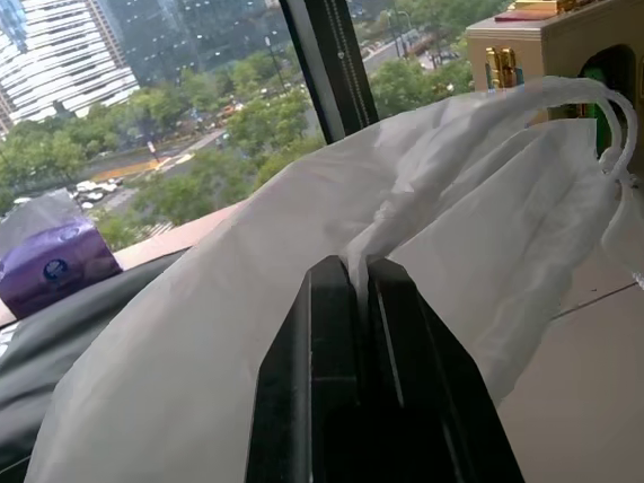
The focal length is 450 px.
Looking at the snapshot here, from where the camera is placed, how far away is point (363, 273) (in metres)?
0.089

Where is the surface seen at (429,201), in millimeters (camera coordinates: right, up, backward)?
(29, 11, -119)

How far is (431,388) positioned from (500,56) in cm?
36.1

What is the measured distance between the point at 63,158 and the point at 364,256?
1.049 m

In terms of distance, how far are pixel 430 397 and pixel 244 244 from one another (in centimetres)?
9.3

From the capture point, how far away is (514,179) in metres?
0.133

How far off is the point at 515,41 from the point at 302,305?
1.103 feet

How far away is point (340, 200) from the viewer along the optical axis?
5.89 inches

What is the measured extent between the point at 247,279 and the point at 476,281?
6.4 cm

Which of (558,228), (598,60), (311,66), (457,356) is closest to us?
(457,356)

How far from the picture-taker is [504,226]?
125 mm

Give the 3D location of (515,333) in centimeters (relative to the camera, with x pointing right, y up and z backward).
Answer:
(4.9, -2.3, -11.3)

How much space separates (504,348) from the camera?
112 mm

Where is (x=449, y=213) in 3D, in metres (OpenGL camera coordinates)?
(0.035, 0.008, -0.125)

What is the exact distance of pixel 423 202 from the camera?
0.120 meters

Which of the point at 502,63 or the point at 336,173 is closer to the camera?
the point at 336,173

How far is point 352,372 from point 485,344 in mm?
61

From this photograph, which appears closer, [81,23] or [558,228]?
[558,228]

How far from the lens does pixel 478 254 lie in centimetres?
12.0

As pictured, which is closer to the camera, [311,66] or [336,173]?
[336,173]

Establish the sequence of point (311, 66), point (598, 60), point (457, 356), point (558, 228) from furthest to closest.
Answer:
point (311, 66) > point (598, 60) > point (558, 228) > point (457, 356)

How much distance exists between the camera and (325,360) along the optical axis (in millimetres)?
66

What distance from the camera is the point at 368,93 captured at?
0.716 m
